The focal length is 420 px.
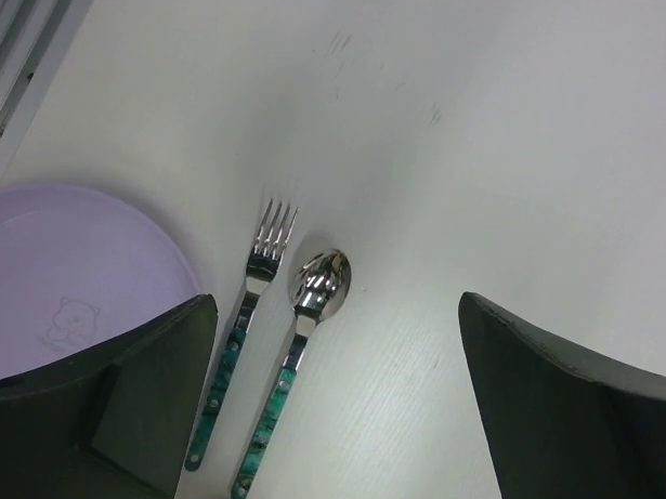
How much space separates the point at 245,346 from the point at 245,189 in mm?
118

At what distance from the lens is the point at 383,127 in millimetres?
322

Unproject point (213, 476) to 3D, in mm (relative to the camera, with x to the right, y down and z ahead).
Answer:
(-92, 176, 324)

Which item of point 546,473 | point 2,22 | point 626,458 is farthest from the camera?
point 2,22

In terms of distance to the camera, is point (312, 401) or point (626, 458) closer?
point (626, 458)

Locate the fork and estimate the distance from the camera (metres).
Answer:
(243, 315), 0.314 metres

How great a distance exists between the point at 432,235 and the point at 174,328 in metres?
0.253

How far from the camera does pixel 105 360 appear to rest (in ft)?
0.287

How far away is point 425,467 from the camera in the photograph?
0.347 meters

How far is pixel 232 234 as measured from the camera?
1.029 feet

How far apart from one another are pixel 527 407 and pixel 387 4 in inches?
12.30

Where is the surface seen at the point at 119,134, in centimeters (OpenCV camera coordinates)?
(-15.2, -8.2, 29.9)

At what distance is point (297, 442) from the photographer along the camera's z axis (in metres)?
0.332

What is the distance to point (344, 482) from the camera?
0.339 meters

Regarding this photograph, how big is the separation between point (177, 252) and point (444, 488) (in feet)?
0.951

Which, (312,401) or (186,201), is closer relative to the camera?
(186,201)

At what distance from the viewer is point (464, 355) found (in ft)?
1.129

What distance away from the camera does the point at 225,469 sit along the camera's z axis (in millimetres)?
325
